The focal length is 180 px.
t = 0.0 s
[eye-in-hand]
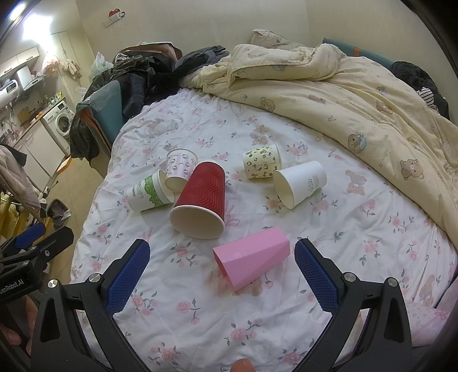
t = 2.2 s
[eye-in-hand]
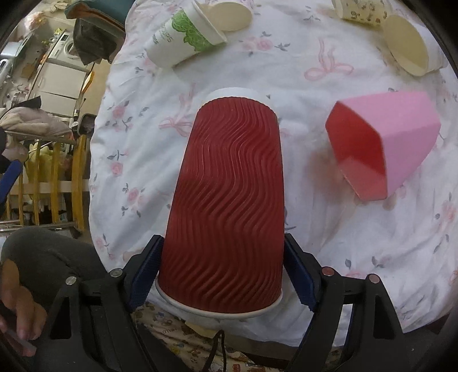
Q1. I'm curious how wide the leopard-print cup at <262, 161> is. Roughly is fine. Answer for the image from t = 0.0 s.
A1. ~3in

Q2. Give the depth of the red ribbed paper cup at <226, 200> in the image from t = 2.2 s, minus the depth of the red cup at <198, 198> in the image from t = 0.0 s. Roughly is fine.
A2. -7in

